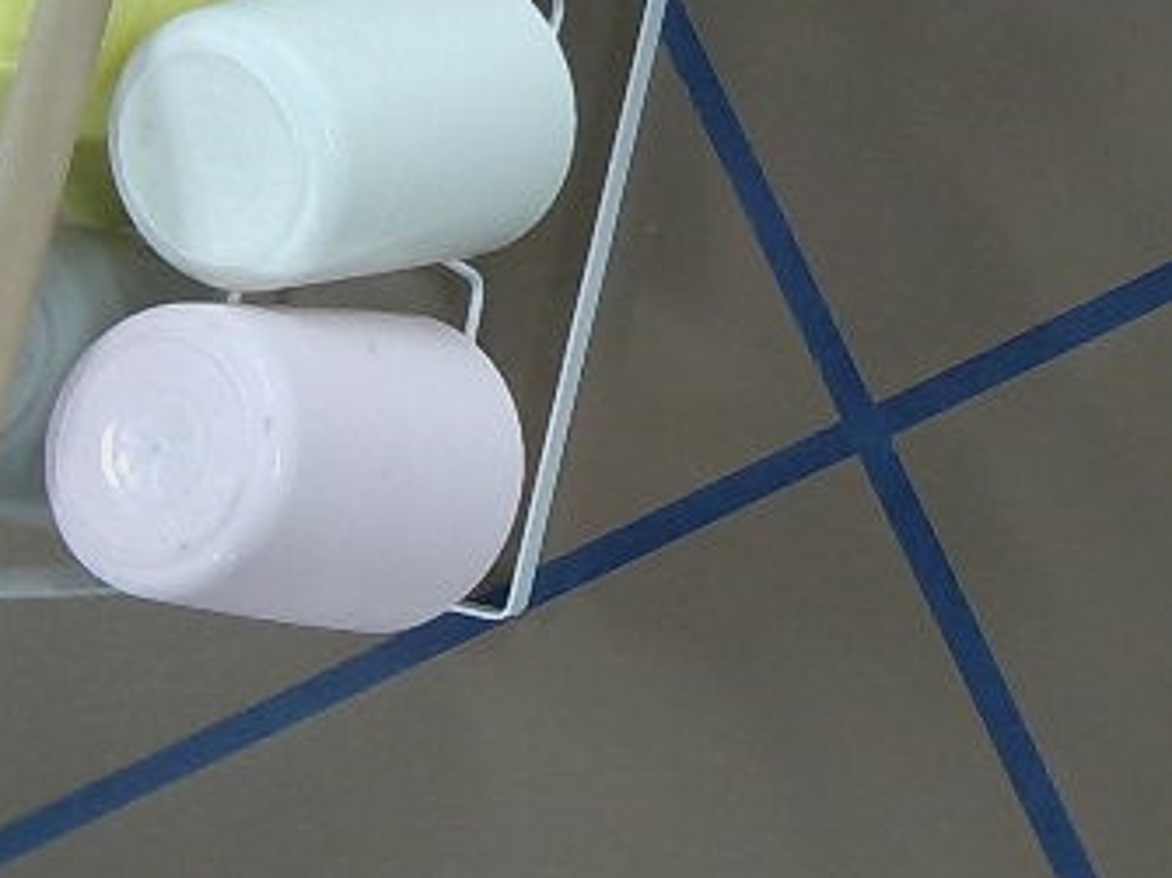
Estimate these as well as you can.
The real-world width of the cup at column 264, row 463 is close to 6.2 cm.
